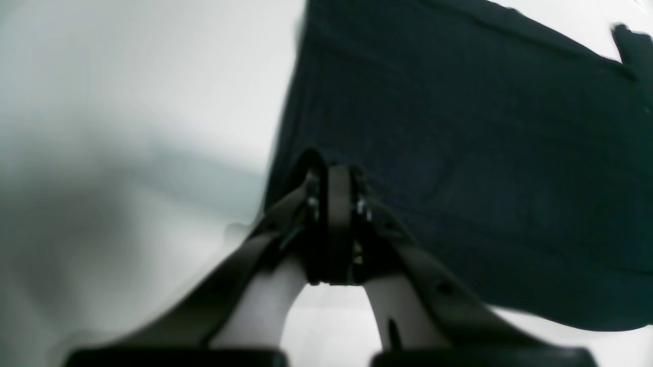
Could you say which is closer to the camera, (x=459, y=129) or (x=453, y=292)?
(x=453, y=292)

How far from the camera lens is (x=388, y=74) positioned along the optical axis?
27.0 centimetres

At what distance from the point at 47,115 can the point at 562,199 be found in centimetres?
42.8

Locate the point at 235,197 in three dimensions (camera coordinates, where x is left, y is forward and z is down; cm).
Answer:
(7.4, 21.1, 0.8)

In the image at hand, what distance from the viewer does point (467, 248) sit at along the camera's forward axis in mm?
224

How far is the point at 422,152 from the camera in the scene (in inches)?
9.27

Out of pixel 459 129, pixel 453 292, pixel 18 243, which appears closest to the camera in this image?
pixel 453 292

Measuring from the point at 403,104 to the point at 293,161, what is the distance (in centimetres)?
11.8

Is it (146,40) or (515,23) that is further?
(515,23)

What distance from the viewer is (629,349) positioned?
234 millimetres

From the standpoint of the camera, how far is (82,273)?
0.184 metres

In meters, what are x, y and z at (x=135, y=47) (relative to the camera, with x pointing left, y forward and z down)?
(0.159, 0.222, -0.113)

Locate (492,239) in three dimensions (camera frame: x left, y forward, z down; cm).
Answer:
(-13.4, 23.0, 4.4)

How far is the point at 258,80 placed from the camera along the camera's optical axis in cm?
23.6

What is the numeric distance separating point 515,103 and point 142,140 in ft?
1.138

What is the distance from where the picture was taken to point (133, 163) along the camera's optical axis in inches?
8.02

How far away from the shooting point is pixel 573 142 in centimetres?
26.9

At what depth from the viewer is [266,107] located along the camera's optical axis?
0.232 metres

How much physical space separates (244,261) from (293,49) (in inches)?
9.06

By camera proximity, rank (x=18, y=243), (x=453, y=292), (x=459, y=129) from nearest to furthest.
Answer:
1. (x=453, y=292)
2. (x=18, y=243)
3. (x=459, y=129)

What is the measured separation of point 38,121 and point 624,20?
2.066ft

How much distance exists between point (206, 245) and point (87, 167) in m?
0.102
